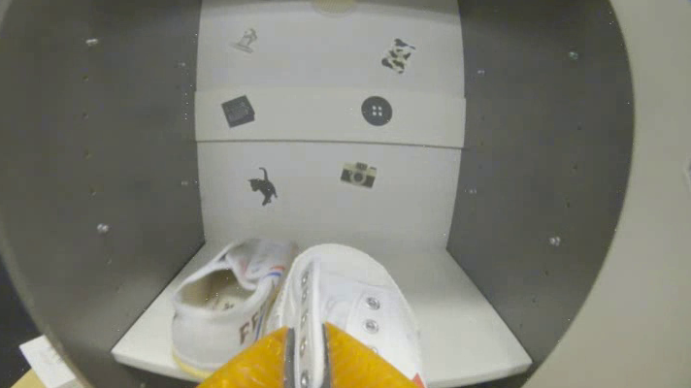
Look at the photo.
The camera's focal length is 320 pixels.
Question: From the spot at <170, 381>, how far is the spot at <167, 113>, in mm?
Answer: 342 millimetres

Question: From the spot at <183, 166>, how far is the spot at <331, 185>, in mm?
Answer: 180 millimetres

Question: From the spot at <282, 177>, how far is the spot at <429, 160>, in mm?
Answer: 185 millimetres

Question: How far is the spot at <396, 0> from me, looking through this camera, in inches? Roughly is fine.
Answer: 13 inches

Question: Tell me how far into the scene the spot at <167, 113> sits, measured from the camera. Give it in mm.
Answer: 283 millimetres

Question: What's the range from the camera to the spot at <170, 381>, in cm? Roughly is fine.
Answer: 25 centimetres

